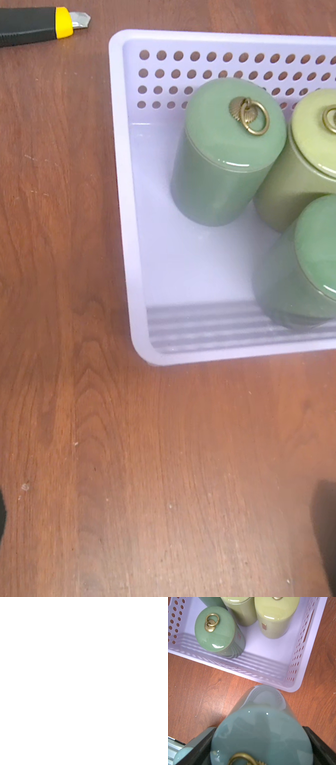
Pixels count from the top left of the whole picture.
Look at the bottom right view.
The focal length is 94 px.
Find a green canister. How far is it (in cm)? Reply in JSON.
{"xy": [218, 633], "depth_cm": 16.8}
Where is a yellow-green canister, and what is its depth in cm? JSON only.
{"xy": [274, 614], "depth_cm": 16.3}
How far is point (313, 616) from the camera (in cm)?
16.6
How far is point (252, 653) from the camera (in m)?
0.25
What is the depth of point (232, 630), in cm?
17.2
